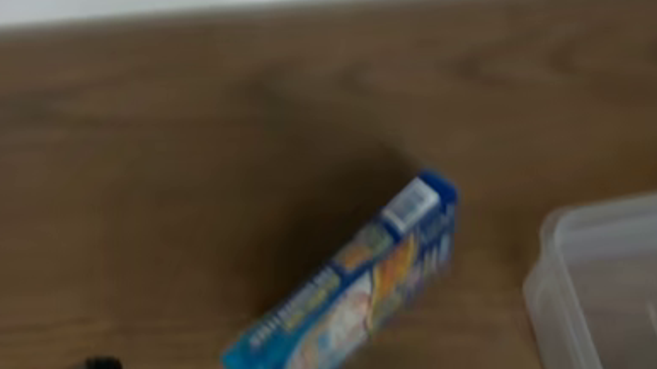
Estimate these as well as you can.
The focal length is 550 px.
Prompt: For this image, determine the depth of pixel (159, 43).
Response: It's 0.534m away.

Prompt: From the camera's point of view, which is nearer: pixel (128, 126) or pixel (358, 240)?
Response: Pixel (358, 240) is closest.

Prompt: Of pixel (518, 56) and pixel (295, 283), which sits deeper in the scene?
Response: Looks like pixel (518, 56).

Prompt: Give the depth of pixel (171, 276) relative to the camera.
Response: It's roughly 0.427m from the lens.

